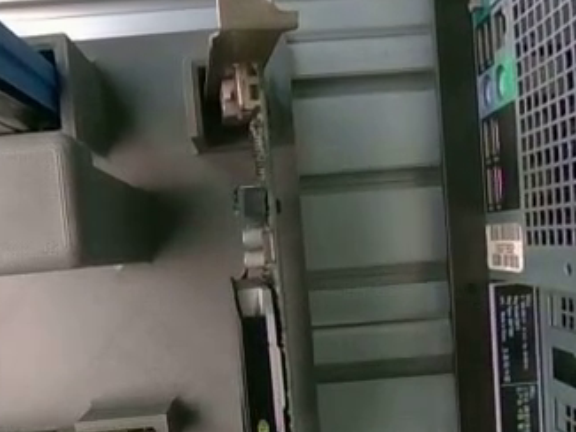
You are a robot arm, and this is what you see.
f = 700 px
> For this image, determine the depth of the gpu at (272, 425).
0.209 metres
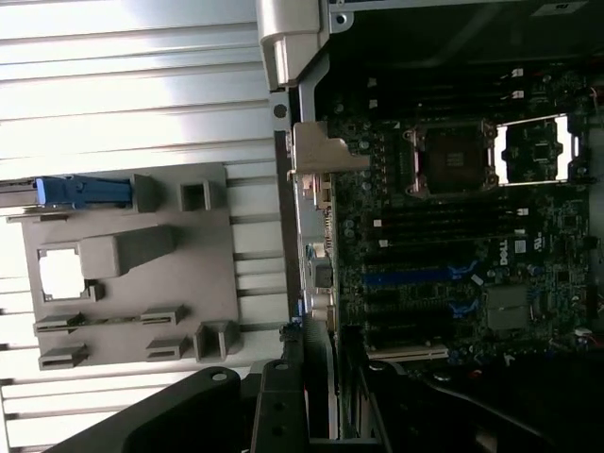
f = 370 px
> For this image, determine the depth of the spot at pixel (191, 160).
0.390 metres
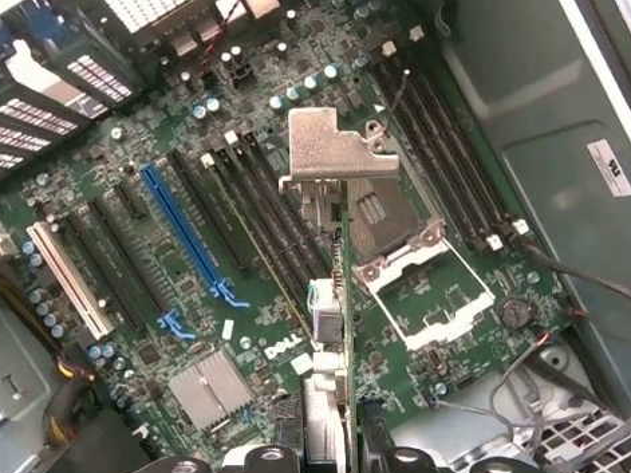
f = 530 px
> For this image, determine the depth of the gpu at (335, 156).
0.136 metres
